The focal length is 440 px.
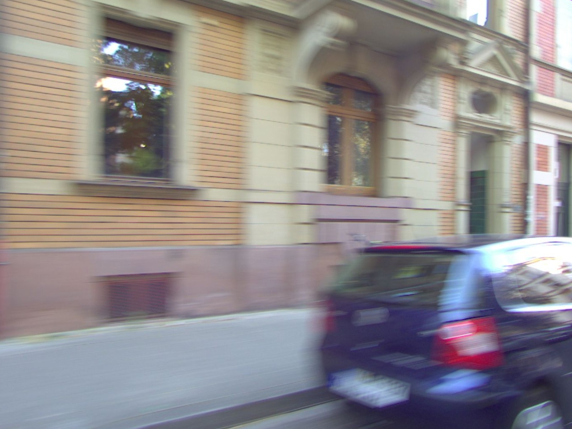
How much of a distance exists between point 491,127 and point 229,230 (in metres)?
6.76

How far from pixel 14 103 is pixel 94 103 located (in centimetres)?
122

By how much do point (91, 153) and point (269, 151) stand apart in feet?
8.22

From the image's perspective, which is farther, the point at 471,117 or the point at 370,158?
the point at 471,117

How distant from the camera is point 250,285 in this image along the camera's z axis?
6.39m

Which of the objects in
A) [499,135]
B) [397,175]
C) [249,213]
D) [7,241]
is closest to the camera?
[7,241]

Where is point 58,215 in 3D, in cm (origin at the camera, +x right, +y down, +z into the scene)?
(-270, 1, 506)

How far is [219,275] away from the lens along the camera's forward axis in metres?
6.16

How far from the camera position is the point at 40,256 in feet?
16.1

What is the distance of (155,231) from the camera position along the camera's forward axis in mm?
5729

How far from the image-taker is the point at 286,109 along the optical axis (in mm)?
6795

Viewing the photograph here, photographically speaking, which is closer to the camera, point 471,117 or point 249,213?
point 249,213

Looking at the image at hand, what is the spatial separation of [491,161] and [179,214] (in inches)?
292

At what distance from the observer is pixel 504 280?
2.81 metres

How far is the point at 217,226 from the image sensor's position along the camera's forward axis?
6.24 meters

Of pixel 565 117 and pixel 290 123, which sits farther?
pixel 565 117

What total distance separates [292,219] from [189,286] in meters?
1.90

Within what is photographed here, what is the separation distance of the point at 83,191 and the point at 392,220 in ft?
16.8

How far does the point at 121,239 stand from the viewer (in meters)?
5.49

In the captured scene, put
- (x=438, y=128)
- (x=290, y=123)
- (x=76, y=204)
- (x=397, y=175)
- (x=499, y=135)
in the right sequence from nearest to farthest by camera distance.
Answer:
1. (x=76, y=204)
2. (x=290, y=123)
3. (x=397, y=175)
4. (x=438, y=128)
5. (x=499, y=135)

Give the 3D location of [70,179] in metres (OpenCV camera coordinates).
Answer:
(-2.56, -0.40, 5.06)

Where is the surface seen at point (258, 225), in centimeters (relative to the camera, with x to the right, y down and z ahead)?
(-42, 16, 653)

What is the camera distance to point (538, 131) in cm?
1083
